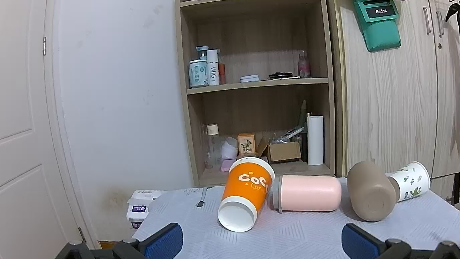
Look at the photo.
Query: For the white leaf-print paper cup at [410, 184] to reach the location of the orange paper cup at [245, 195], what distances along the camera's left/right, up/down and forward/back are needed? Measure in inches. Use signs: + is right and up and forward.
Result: -11.9, -0.4, -0.8
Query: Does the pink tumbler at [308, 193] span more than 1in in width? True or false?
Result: true
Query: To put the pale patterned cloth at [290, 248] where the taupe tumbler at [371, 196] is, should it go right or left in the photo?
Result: right
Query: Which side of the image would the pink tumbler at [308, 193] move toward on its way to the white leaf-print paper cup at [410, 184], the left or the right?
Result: right
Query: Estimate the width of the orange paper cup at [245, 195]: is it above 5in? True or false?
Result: false
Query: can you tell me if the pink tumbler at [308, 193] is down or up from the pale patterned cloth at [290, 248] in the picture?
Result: up
